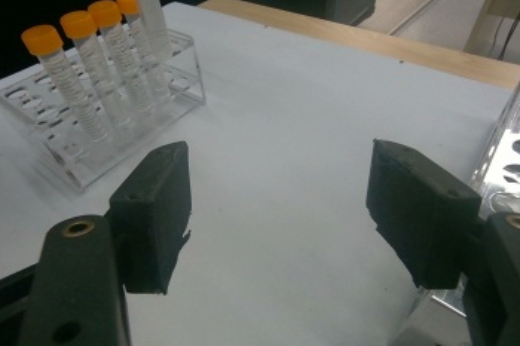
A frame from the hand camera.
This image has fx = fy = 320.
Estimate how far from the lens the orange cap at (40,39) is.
~202 millimetres
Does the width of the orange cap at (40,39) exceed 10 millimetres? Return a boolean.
True
